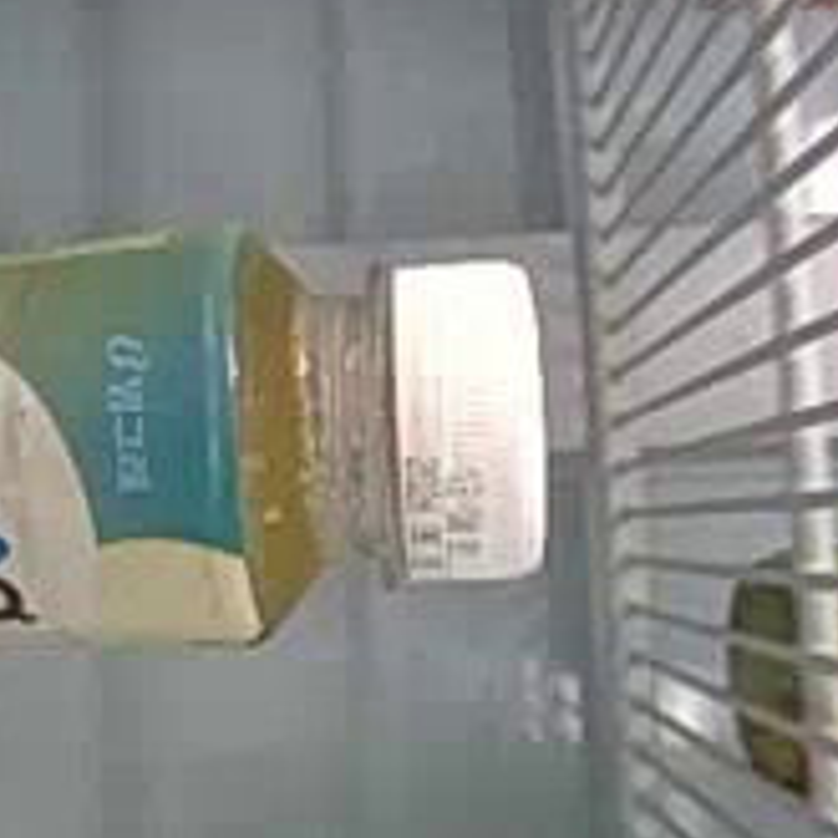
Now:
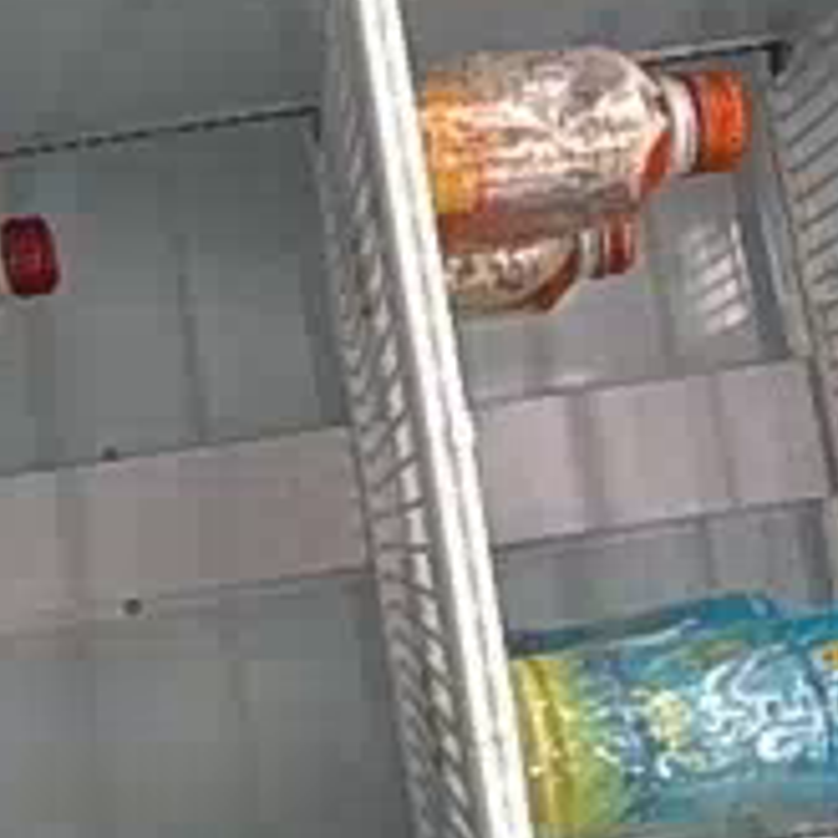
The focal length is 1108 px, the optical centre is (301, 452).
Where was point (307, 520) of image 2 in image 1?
hidden
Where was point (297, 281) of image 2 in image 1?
[508, 9]
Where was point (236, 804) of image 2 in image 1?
[338, 803]
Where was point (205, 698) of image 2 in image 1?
[306, 632]
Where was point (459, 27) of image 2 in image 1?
out of view
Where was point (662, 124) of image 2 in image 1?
out of view
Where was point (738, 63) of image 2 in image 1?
out of view
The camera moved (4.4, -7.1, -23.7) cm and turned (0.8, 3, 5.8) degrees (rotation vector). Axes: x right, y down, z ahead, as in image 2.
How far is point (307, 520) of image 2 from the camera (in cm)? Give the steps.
Same point in image 1: hidden, so can't triangulate
Depth: about 65.5 cm
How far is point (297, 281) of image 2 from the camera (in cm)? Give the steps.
Same point in image 1: (508, 9)
Lens distortion: small
Without the rotation = (508, 9) rotated by (-0.8, -3, -5.8) degrees = (403, 15)
Disparity in y = 15 - 281 = -266 px
Pixels from centre = 15 - 452 = -437 px
Depth = (focal length * move down - pixels from centre * move ahead) / disparity = (1108 * (-7.1) - (-437) * (-23.7)) / (-266) = (-7866.8 - 10356.9) / (-266) = -18223.7 / (-266) = 68.5 cm
